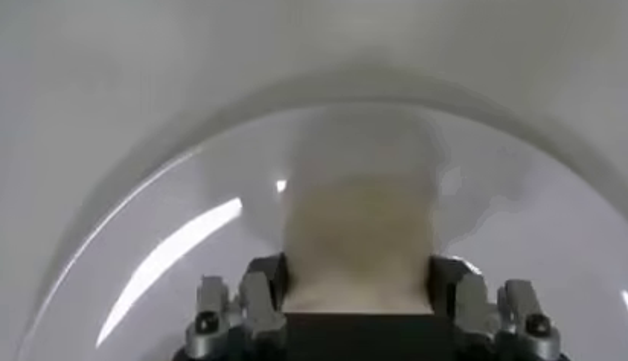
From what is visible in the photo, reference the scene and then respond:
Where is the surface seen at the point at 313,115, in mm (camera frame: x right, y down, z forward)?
(0, -31, 230)

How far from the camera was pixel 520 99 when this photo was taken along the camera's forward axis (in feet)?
0.786

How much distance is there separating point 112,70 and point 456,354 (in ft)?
0.668

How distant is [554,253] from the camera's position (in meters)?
0.235

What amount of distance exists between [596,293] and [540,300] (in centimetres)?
2.7

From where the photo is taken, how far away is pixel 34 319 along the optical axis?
0.246 meters

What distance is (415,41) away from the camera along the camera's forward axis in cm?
24.2

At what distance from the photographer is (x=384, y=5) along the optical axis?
243 millimetres

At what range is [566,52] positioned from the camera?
0.786ft

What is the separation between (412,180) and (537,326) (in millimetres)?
97

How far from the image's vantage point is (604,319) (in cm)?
23.5

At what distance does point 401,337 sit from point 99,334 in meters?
0.154

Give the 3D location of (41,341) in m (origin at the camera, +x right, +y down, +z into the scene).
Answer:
(-0.126, 0.075, 0.241)

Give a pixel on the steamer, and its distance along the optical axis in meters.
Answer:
(357,230), 0.234 meters

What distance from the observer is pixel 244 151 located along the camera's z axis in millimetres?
233
